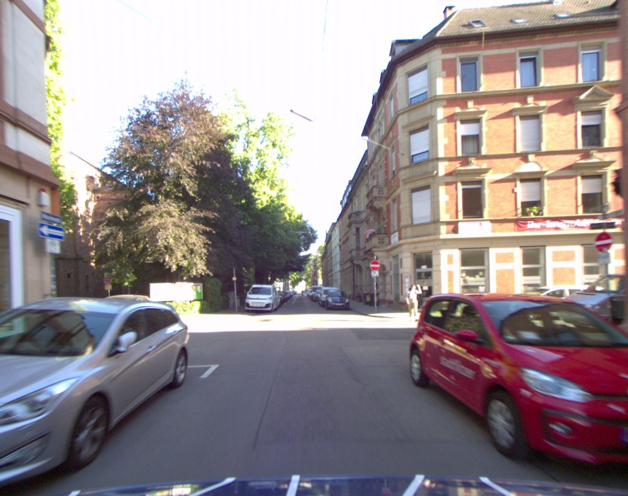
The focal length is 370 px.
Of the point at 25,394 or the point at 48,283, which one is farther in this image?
the point at 48,283

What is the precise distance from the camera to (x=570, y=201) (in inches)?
816

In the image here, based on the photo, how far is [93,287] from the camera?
3923 cm

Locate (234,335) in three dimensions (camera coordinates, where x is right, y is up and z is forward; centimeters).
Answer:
(-293, -319, 1286)

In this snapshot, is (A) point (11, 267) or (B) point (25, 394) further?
(A) point (11, 267)

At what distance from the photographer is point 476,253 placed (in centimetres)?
2138

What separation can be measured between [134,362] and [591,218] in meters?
23.5

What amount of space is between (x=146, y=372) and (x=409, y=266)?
19.2 m

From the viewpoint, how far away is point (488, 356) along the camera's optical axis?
11.5 ft

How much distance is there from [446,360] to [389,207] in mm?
22536

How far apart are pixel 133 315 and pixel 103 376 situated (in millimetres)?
1321

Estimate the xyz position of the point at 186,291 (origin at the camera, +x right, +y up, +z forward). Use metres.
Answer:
(-8.09, -2.75, 22.47)

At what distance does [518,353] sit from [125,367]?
13.7 ft

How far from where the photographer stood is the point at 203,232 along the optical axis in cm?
2557

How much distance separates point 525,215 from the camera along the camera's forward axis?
24.6m

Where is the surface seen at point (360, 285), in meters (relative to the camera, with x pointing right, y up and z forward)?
(4.63, -3.98, 38.20)

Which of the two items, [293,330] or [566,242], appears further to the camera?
[566,242]

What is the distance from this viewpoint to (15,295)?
6.99 metres

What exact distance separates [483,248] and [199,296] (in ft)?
57.0

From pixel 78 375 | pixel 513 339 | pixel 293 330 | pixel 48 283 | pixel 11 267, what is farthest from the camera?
pixel 293 330

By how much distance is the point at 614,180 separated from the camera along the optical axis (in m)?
7.65

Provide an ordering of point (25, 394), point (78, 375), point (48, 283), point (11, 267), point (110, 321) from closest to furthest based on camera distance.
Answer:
point (25, 394) < point (78, 375) < point (110, 321) < point (11, 267) < point (48, 283)

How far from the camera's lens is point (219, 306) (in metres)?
24.9
